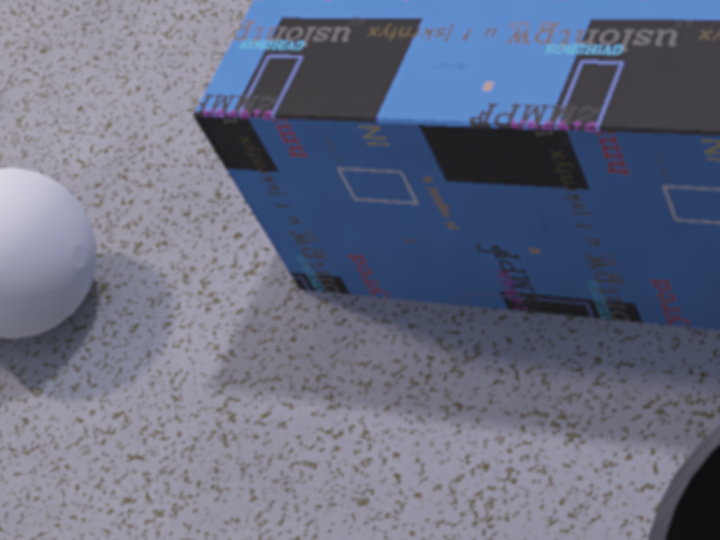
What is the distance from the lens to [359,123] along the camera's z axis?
42.3 centimetres

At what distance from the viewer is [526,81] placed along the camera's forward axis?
41.0cm

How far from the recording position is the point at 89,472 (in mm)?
484

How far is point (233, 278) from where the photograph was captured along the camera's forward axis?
51.0cm

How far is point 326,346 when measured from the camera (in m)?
0.482

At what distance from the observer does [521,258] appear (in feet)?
1.459

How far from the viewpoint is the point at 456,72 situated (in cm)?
42.0

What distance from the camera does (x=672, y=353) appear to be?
0.440m

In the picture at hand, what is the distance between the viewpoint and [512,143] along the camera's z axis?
1.339 feet
